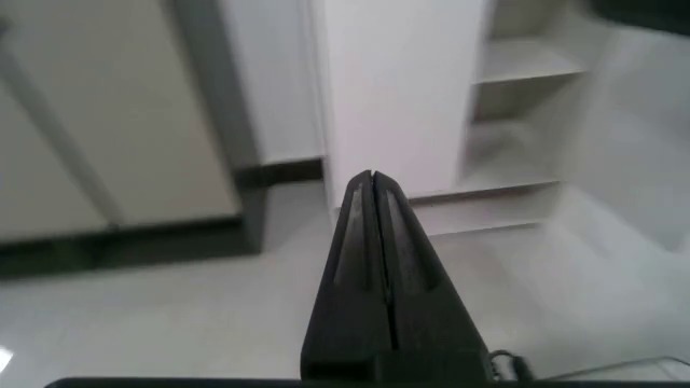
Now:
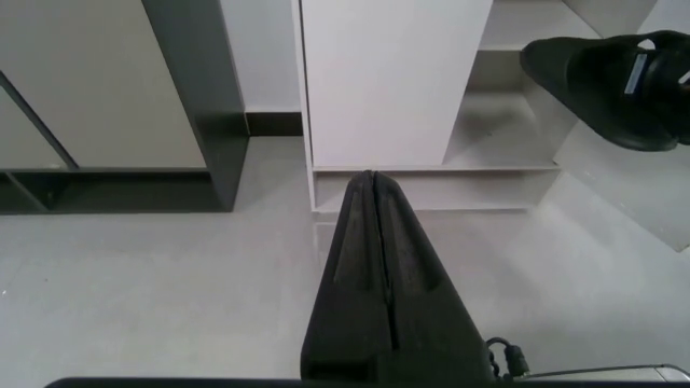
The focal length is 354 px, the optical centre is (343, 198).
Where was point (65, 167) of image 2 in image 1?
[107, 227]
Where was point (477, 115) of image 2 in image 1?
[480, 143]
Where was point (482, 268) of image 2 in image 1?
[506, 282]
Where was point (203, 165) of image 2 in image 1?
[233, 210]
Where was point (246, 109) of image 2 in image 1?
[264, 162]
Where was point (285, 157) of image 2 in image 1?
[306, 202]
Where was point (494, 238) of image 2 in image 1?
[512, 253]
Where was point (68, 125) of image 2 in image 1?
[118, 185]
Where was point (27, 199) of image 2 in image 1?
[72, 261]
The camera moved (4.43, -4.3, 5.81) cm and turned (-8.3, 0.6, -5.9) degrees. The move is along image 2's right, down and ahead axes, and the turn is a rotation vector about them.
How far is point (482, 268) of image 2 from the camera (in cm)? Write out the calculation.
Same point in image 1: (506, 282)
Lens distortion: small
Without the rotation = (506, 282) rotated by (8.3, -0.6, 5.9) degrees = (491, 245)
Disparity in y = 245 − 268 = -23 px
Pixels from centre = 245 − 198 = 47 px
Depth = (focal length × move down − pixels from centre × move ahead) ÷ disparity = (354 × (-4.3) − 47 × 5.81) ÷ (-23) = (-1522.2 − 273.07) ÷ (-23) = -1795.27 ÷ (-23) = 78.1 cm
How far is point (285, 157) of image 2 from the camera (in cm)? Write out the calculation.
Same point in image 1: (306, 202)
Lens distortion: small
Without the rotation = (306, 202) rotated by (8.3, -0.6, 5.9) degrees = (304, 146)
Disparity in x = 304 − 285 = 19 px
Pixels from centre = 304 − 343 = -39 px
Depth = (focal length × move right − pixels from centre × move ahead) ÷ disparity = (354 × 4.43 − (-39) × 5.81) ÷ 19 = (1568.22 − (-226.59)) ÷ 19 = 1794.81 ÷ 19 = 94.5 cm
